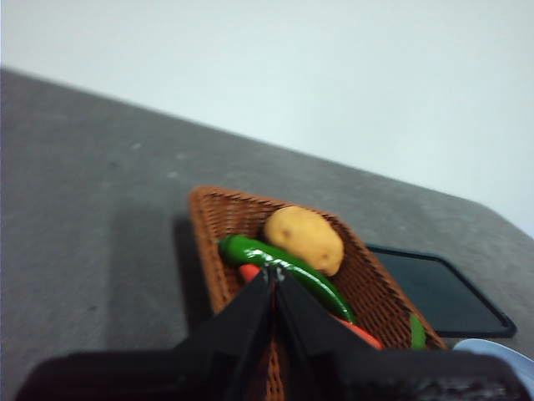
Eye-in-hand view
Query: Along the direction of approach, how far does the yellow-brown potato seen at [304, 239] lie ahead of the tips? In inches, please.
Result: About 8.7 inches
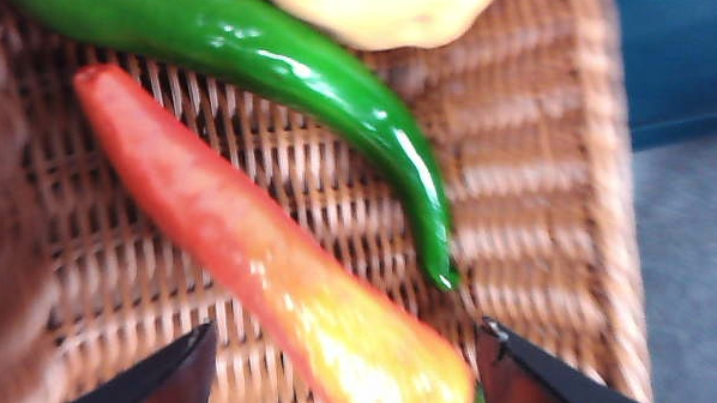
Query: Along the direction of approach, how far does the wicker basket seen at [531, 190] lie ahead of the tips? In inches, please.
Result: About 2.1 inches
